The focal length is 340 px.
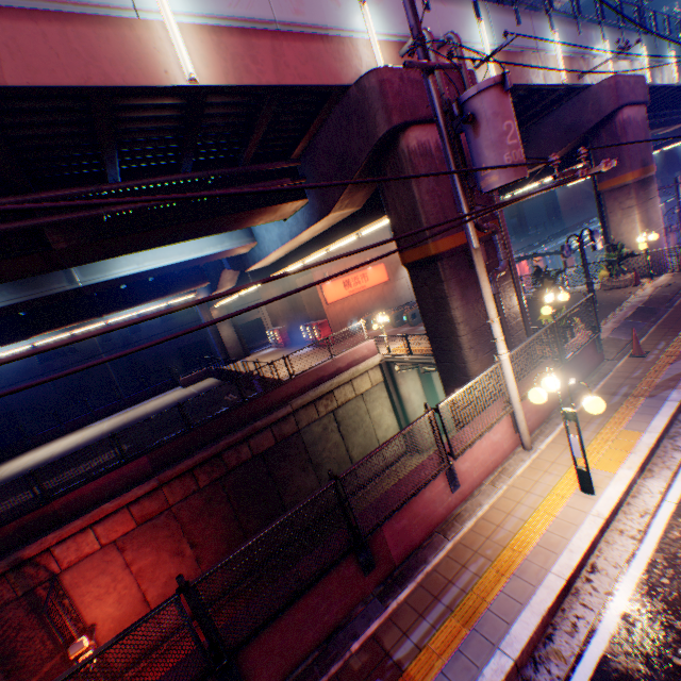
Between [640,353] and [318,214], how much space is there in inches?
420

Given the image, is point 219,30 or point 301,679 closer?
point 301,679

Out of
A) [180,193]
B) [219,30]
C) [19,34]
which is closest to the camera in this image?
[19,34]

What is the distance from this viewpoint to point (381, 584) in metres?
5.71

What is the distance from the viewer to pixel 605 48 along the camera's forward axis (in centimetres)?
1598

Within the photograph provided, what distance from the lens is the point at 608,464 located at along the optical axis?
21.6 feet

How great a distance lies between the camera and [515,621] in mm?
4566

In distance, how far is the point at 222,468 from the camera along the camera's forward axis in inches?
574

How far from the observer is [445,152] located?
656 centimetres

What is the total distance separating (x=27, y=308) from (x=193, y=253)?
631 centimetres

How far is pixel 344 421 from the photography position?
17891 millimetres

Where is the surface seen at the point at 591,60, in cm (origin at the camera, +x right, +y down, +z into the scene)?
(1131, -1265, 1537)

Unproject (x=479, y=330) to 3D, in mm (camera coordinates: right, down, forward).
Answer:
(3938, -287, 9656)

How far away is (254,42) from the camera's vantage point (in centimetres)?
711

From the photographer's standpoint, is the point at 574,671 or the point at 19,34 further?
the point at 19,34

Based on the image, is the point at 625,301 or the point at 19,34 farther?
the point at 625,301

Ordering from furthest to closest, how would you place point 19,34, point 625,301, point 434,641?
point 625,301 > point 19,34 > point 434,641

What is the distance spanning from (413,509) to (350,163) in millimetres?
8543

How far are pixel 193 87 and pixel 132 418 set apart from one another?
25.7m

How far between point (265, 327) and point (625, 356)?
146 ft

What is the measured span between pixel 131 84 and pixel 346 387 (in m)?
14.5

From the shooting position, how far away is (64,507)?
471 inches

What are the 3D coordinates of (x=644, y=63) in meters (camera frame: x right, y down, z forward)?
(16.56, -15.11, 18.56)
